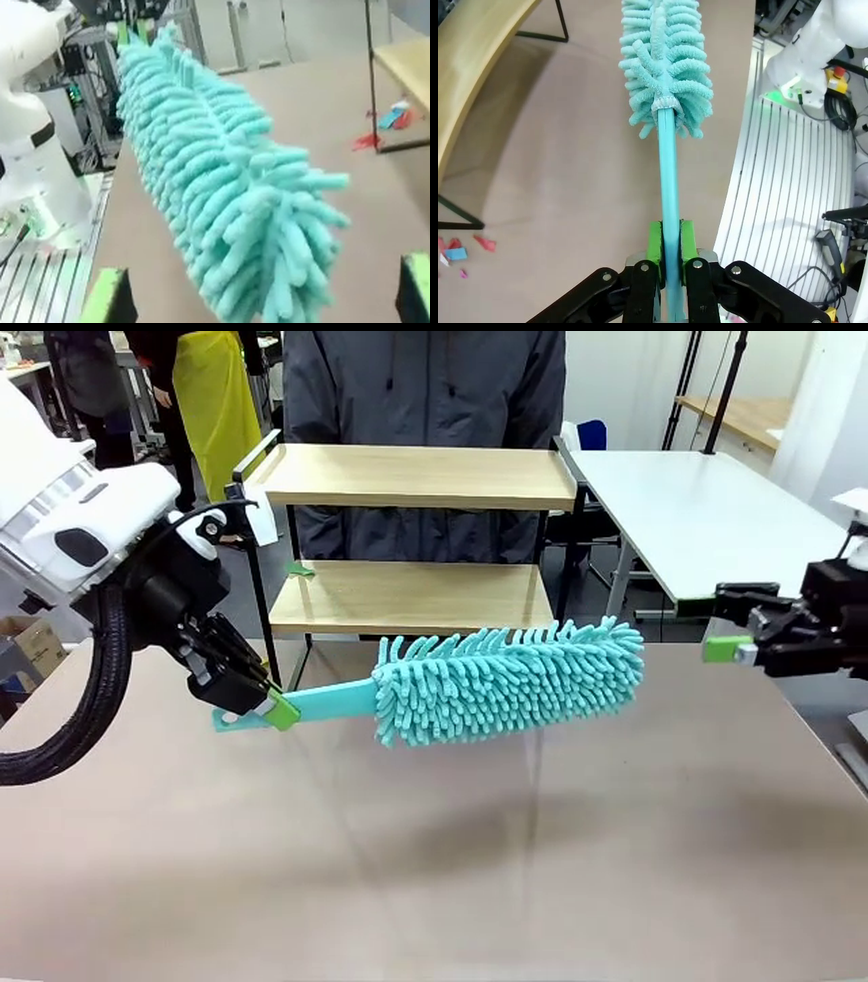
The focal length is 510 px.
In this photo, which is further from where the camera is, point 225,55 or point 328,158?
point 225,55

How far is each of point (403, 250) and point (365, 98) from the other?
38.6 cm

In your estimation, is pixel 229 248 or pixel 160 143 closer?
pixel 229 248

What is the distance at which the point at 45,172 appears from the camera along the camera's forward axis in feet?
2.823

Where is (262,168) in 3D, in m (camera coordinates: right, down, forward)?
(0.022, 0.003, 0.229)

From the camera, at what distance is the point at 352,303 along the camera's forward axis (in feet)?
1.565

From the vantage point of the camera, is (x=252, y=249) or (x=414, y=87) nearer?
(x=252, y=249)

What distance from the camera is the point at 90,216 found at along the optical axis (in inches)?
37.01

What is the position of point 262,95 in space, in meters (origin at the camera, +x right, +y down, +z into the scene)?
(0.088, -0.122, 0.928)

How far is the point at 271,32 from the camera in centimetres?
395.5

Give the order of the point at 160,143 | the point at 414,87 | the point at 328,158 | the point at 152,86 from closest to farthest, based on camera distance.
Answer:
the point at 160,143, the point at 152,86, the point at 414,87, the point at 328,158

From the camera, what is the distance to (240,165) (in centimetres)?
24.2

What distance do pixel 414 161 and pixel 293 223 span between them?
0.512 meters

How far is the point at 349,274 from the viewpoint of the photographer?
510 mm

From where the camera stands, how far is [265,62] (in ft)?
11.273

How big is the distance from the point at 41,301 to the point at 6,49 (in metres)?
0.408

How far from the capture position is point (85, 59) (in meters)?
2.240

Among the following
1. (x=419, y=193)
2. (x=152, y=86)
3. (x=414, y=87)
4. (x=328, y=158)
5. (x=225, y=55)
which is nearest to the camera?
(x=152, y=86)

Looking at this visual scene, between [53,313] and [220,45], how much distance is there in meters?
3.136

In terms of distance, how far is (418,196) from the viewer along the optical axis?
591mm

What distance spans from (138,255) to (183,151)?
0.365 meters

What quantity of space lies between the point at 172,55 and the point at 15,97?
1.684ft

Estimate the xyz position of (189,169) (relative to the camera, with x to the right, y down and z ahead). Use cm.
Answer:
(-1.3, 0.4, 26.0)
